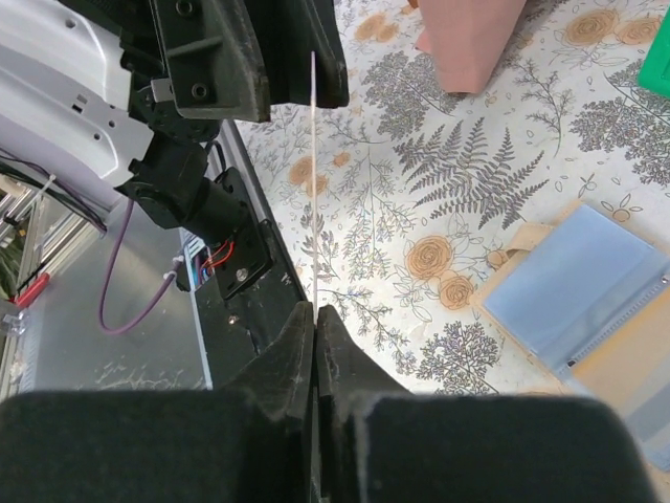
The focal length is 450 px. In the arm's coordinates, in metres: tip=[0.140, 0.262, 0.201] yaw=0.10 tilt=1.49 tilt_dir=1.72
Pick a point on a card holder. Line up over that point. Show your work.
Card holder: at (637, 329)
Spot straight below the gripper: (503, 430)
Gap right in the image ≈ 0.088 m
Gap up in the image ≈ 0.041 m
Image right, in the arm's axes = (cos(yaw), sin(yaw)) = (cos(0.10), sin(0.10)) = (0.995, 0.100)
Image up, in the arm's axes = (-sin(yaw), cos(yaw)) = (-0.100, 0.995)
Move = gap right × image right + gap up × image up = 0.088 × (0.995, 0.100) + 0.041 × (-0.100, 0.995) = (0.083, 0.050) m
Goal = tip + move = (0.140, 0.262) + (0.083, 0.050) = (0.223, 0.312) m
Length of the move = √(0.083² + 0.050²) = 0.097 m
Lined up before the move (within 0.02 m)? 0.097 ≥ 0.02, so no
